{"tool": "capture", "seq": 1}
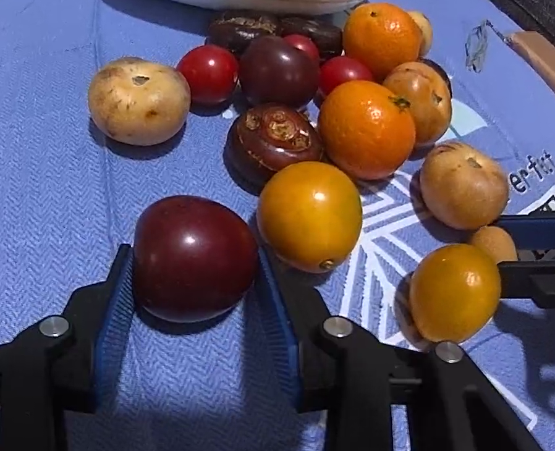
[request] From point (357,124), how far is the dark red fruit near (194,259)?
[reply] Straight line: 8.9 cm.
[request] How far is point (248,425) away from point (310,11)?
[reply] I get 22.7 cm.
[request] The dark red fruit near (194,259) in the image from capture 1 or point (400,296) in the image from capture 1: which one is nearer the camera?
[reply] Pretty sure it's the dark red fruit near (194,259) in the image from capture 1.
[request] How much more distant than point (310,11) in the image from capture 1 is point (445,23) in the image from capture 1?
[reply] Around 11.1 cm deeper.
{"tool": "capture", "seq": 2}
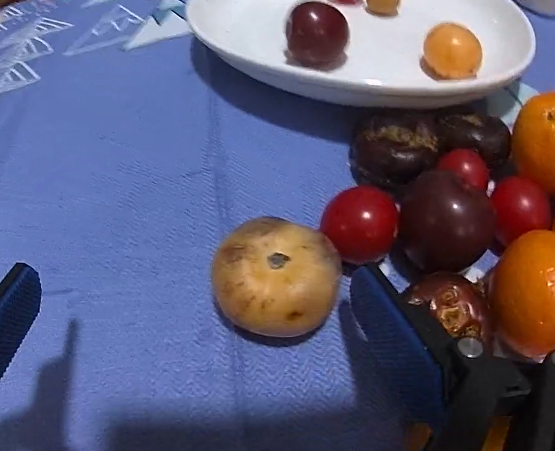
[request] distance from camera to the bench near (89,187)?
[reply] Approximately 17.9 cm.
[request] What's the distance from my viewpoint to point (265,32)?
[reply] About 25.0 cm from the camera.
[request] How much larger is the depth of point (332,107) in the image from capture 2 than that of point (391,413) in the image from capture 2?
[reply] My estimate is 8.9 cm.
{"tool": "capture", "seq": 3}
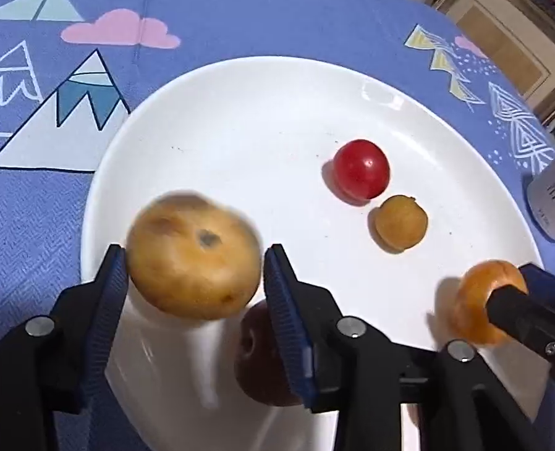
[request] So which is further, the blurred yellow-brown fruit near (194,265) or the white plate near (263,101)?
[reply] The white plate lies farther out.
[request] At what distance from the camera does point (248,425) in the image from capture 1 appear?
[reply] I'd estimate 11.0 cm.
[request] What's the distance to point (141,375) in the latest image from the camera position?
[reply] It's about 10.9 cm away.
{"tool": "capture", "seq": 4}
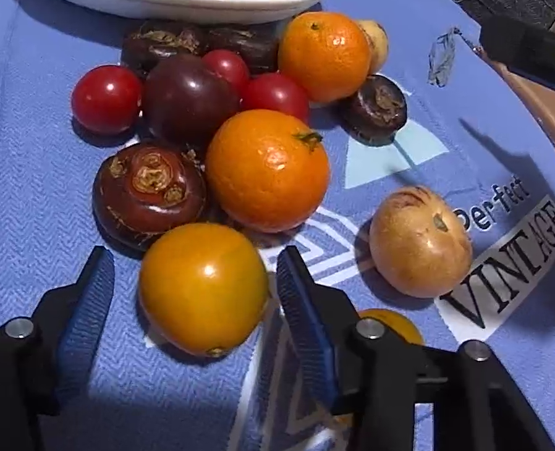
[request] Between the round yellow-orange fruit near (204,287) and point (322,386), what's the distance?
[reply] It's about 4.0 cm.
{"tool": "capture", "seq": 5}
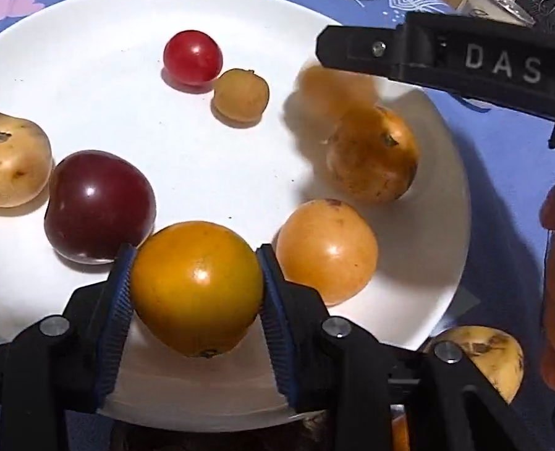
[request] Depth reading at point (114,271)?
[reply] The depth is 9.6 cm.
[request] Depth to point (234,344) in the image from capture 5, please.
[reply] I'd estimate 10.2 cm.
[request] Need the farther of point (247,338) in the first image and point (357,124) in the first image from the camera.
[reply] Point (357,124) in the first image is the farther one.
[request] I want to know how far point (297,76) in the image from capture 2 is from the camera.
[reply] Its depth is about 16.6 cm.
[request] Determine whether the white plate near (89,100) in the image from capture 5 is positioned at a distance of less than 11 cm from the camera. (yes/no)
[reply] No.
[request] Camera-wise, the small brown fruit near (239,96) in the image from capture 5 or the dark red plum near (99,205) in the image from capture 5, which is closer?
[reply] The dark red plum.
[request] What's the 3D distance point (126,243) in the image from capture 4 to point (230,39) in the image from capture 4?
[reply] It's about 11.6 cm.
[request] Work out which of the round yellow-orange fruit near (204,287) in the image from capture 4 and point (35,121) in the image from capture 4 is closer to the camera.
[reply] The round yellow-orange fruit near (204,287) in the image from capture 4 is nearer the lens.
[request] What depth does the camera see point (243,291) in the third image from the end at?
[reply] Close to 11.5 cm.
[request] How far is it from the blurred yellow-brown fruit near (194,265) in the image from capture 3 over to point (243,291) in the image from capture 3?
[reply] Around 1.9 cm.
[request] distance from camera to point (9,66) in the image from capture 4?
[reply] About 14.7 cm from the camera.
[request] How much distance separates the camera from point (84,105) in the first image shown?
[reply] I'd estimate 16.0 cm.
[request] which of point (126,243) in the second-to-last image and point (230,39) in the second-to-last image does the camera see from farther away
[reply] Point (230,39) in the second-to-last image is the farther one.
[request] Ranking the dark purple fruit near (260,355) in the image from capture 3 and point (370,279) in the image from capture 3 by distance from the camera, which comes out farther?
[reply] It would be point (370,279) in the image from capture 3.
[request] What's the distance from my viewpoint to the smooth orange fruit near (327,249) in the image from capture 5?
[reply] Looks like 13.0 cm.
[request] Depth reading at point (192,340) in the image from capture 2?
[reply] The depth is 13.5 cm.
